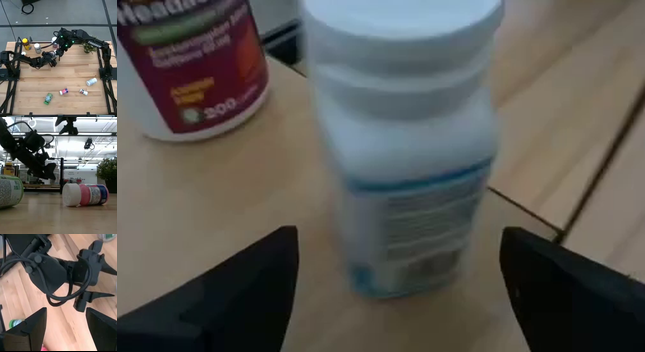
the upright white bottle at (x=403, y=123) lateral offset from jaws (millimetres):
left by 3
